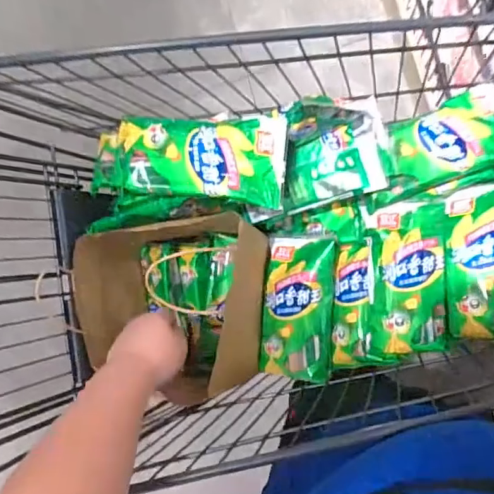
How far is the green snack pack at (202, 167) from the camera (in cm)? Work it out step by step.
Edge pixels: (121, 162), (285, 162)
Actual size ≈ 20.1 cm
Size in pixels = 285 - 121 = 164 px
Focal length ≈ 480 px
Depth = focal length · actual size / size in pixels = 480 · 20.1 / 164 = 58.8 cm
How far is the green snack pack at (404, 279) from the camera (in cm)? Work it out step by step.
Edge pixels: (403, 201), (406, 355)
Actual size ≈ 20.0 cm
Size in pixels = √((406 - 403)² + (355 - 201)²) = 154 px
Depth = focal length · actual size / size in pixels = 480 · 20.0 / 154 = 62.3 cm
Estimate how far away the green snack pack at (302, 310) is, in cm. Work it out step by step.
Edge pixels: (302, 236), (294, 379)
Actual size ≈ 19.8 cm
Size in pixels = √((302 - 294)² + (379 - 236)²) = 143 px
Depth = focal length · actual size / size in pixels = 480 · 19.8 / 143 = 66.5 cm
